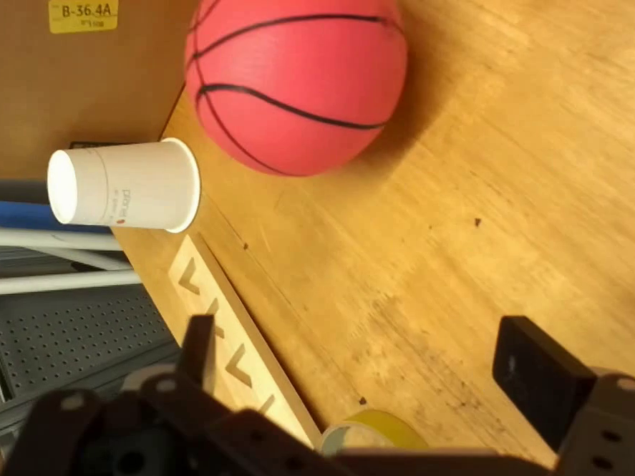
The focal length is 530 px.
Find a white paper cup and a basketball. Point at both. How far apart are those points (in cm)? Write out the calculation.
White paper cup: pixel (120, 185), depth ~ 42.5 cm
Basketball: pixel (298, 61), depth ~ 23.3 cm
Difference across the image ~ 13.2 cm
Depth difference = 42.5 - 23.3 = 19.2 cm
Distance = sqrt(difference across the image**2 + depth difference**2) = sqrt(13.2**2 + 19.2**2) = 23.3 cm
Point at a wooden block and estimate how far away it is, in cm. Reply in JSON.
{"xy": [250, 374], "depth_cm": 41.0}
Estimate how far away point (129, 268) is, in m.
1.257
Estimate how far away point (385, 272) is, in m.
0.329
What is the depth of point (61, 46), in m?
0.374
